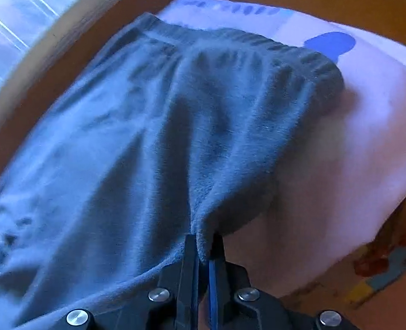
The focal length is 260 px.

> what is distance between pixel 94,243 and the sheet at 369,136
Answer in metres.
0.184 meters
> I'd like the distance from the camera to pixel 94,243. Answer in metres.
0.168 meters
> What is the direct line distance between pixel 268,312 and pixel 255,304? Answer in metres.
0.005 meters
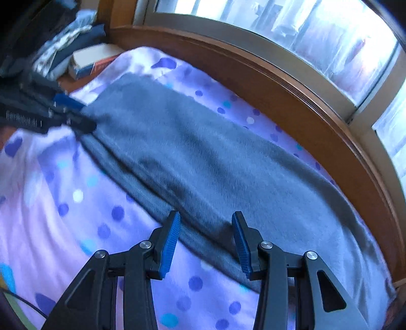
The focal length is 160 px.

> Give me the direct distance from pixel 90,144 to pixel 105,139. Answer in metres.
0.020 meters
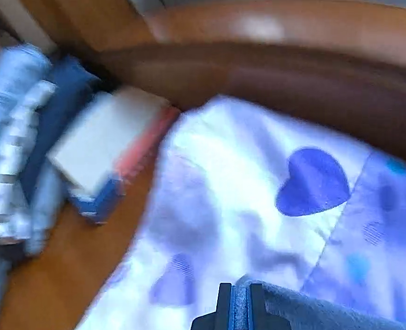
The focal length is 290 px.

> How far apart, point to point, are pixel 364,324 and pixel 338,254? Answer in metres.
0.047 meters
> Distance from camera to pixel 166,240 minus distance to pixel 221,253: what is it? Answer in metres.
0.029 meters
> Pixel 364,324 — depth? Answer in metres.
0.102 meters
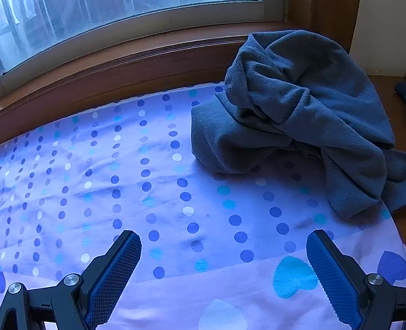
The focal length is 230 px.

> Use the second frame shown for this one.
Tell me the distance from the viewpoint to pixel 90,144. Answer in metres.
0.137 meters
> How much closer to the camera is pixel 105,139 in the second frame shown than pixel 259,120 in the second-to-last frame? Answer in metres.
0.067 meters
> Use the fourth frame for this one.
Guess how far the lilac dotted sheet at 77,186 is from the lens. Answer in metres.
0.278 meters
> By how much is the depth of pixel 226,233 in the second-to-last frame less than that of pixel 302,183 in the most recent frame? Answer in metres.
0.069 meters
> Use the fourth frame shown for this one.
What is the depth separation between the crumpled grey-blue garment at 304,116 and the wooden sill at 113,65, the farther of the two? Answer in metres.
0.140 meters
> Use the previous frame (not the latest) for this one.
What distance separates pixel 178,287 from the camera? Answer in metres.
0.174 meters
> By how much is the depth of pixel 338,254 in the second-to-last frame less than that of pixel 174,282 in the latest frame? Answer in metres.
0.053 meters
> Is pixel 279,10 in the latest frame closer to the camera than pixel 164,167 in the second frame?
No
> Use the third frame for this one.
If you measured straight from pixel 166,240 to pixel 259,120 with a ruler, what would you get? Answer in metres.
0.111 meters
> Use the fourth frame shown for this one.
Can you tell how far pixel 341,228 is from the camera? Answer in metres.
0.205 meters
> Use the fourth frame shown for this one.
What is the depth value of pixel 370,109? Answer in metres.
0.205 meters
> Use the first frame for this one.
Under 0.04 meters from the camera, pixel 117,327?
No
